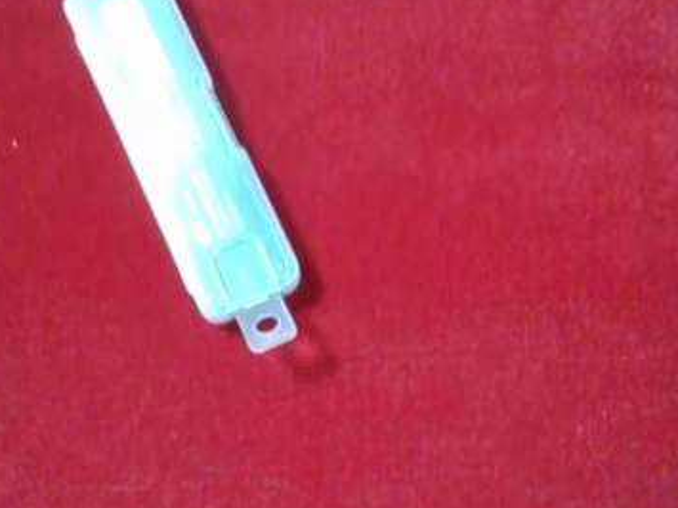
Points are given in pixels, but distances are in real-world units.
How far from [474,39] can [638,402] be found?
0.14m

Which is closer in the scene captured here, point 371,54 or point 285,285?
point 285,285

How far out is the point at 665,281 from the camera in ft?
1.29

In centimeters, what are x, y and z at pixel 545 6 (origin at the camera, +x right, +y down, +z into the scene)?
(7.2, -8.7, 41.7)

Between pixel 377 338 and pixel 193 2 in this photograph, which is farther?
pixel 193 2

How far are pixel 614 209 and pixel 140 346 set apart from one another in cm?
16.7

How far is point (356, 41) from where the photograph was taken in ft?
1.35

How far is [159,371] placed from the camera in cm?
38.2

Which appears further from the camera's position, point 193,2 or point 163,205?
point 193,2

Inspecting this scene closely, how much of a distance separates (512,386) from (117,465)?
13.2 centimetres

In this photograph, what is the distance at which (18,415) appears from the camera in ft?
1.24

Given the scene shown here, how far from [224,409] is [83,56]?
0.427ft

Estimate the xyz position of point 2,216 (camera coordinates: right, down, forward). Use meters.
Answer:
(-0.114, -0.013, 0.394)

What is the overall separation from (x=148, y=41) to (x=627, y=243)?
0.18m

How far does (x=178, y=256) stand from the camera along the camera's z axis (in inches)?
15.04

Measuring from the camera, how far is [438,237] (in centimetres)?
39.6

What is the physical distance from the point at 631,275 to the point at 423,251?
2.76 inches

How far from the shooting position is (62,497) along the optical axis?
0.37 metres

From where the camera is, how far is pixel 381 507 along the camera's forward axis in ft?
1.22

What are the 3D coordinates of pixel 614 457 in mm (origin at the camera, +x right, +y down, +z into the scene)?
(89, 66, 378)

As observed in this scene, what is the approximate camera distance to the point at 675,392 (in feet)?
1.26
